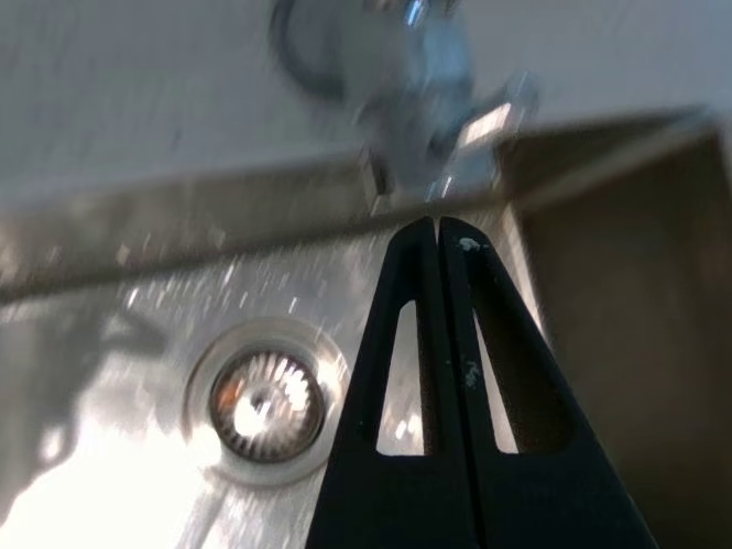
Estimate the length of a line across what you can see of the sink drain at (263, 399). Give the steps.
Real size: about 11.7 cm
Opposite edges: (247, 483), (280, 318)
Apparent size = sqrt((280 - 247)^2 + (483 - 318)^2) = 168 px
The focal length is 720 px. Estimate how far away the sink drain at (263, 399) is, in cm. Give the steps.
Distance from the camera = focal length * real size / apparent size = 720 * 11.7 / 168 = 50.1 cm
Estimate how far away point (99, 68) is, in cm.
29.3
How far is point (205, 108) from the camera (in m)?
0.307
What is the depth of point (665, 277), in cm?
46.4
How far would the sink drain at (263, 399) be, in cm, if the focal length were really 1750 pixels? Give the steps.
Distance from the camera = focal length * real size / apparent size = 1750 * 11.7 / 168 = 121.9 cm
